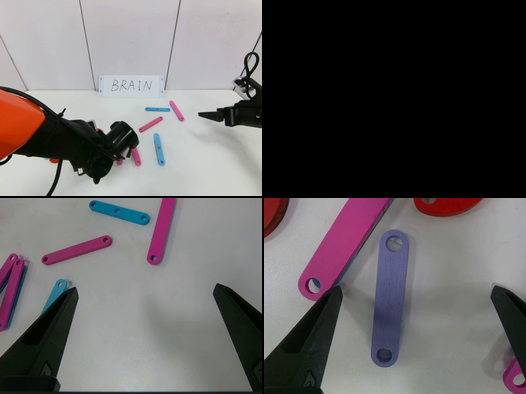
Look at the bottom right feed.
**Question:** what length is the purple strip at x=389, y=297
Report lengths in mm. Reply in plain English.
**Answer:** The length of the purple strip at x=389, y=297 is about 88 mm.

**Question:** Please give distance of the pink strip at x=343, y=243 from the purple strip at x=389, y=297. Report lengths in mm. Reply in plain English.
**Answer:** The actual distance between the pink strip at x=343, y=243 and the purple strip at x=389, y=297 is close to 44 mm.

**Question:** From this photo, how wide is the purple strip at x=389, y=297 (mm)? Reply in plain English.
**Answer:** From the image, the width of the purple strip at x=389, y=297 is estimated at 18 mm.

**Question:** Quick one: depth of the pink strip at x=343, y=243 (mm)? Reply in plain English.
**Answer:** As far as I can tell, the pink strip at x=343, y=243 is 118 mm from the camera.

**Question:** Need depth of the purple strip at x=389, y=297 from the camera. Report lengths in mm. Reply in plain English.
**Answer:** The estimated depth of the purple strip at x=389, y=297 from the camera is 122 mm.

